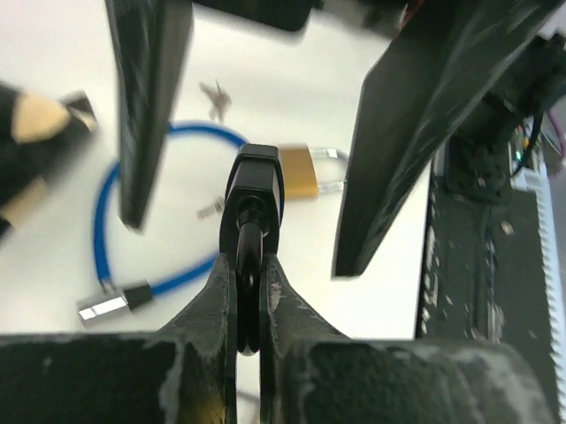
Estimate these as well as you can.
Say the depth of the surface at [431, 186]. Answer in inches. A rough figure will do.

18in

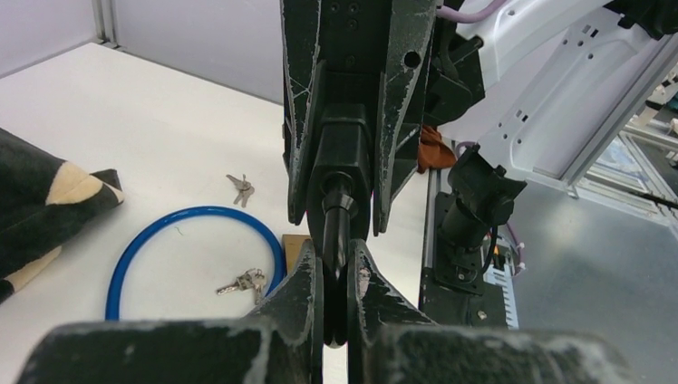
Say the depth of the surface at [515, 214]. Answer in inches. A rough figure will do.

27in

